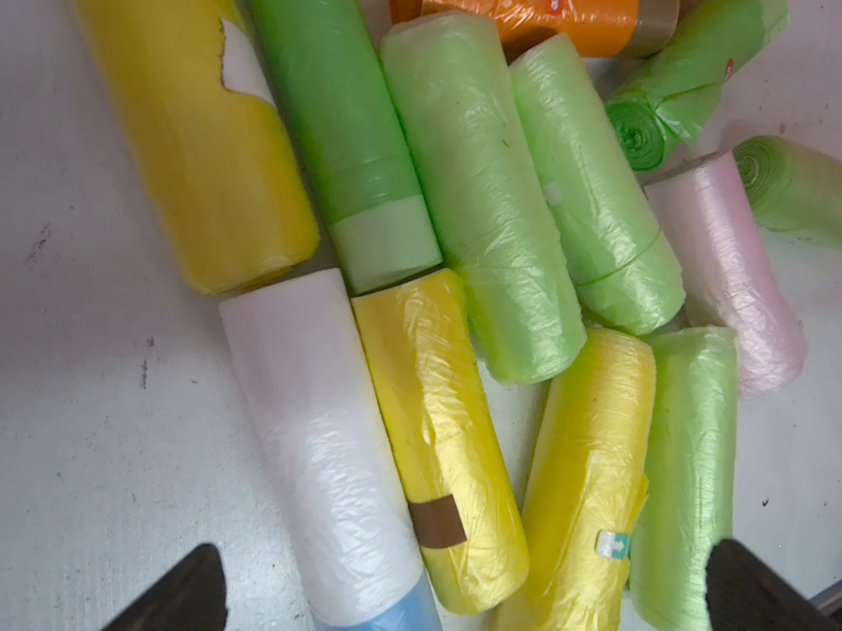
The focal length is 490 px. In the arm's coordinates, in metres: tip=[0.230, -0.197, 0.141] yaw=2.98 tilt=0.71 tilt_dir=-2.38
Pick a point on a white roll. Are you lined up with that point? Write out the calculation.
White roll: pixel (290, 327)
Spot straight below the gripper: (344, 465)
Gap right in the picture ≈ -0.020 m
Gap up in the picture ≈ 0.046 m
Picture right, in the arm's axes = (cos(yaw), sin(yaw)) = (cos(2.98), sin(2.98)) = (-0.987, 0.161)
Picture up, in the arm's axes = (-sin(yaw), cos(yaw)) = (-0.161, -0.987)
Move = gap right × picture right + gap up × picture up = -0.020 × (-0.987, 0.161) + 0.046 × (-0.161, -0.987) = (0.012, -0.049) m
Target = tip + move = (0.230, -0.197) + (0.012, -0.049) = (0.242, -0.246) m
Distance to move = √(0.012² + (-0.049)²) = 0.050 m
Lined up (within 0.02 m)? 0.050 ≥ 0.02, so no
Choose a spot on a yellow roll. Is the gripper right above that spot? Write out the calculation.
Yellow roll: pixel (411, 318)
Spot straight below the gripper: (344, 465)
Gap right in the picture ≈ 0.023 m
Gap up in the picture ≈ 0.049 m
Picture right, in the arm's axes = (cos(yaw), sin(yaw)) = (cos(2.98), sin(2.98)) = (-0.987, 0.161)
Picture up, in the arm's axes = (-sin(yaw), cos(yaw)) = (-0.161, -0.987)
Move = gap right × picture right + gap up × picture up = 0.023 × (-0.987, 0.161) + 0.049 × (-0.161, -0.987) = (-0.031, -0.045) m
Target = tip + move = (0.230, -0.197) + (-0.031, -0.045) = (0.199, -0.242) m
Distance to move = √((-0.031)² + (-0.045)²) = 0.055 m
Lined up (within 0.02 m)? 0.055 ≥ 0.02, so no
